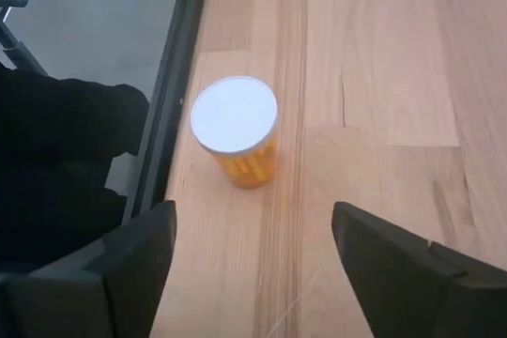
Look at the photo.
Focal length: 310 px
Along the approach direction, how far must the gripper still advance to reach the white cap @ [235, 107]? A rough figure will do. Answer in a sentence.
Depth-wise, along the approach, the white cap @ [235, 107] lies in front of the fingers by 67 mm.
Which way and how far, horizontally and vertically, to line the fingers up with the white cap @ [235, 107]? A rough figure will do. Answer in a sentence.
Lining up the fingers on the white cap @ [235, 107] means moving them 6 mm left and 29 mm up.
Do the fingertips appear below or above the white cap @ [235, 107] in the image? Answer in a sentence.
The fingertips appear below the white cap @ [235, 107] in the image.
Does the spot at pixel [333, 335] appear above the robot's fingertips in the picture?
No.
